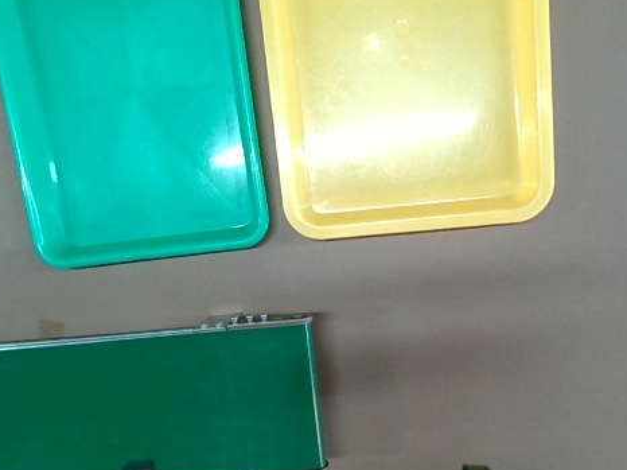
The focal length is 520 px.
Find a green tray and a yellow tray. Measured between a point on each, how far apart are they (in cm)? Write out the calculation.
Green tray: at (121, 57), depth ≈ 52.8 cm
Yellow tray: at (408, 69), depth ≈ 51.3 cm
Offset across the image ≈ 29.2 cm
Depth offset = 52.8 - 51.3 = 1.5 cm
Distance = sqrt(offset across the image^2 + depth offset^2) = sqrt(29.2^2 + 1.5^2) = 29.2 cm
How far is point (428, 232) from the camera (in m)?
0.540
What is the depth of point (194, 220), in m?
0.553
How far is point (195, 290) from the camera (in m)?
0.567
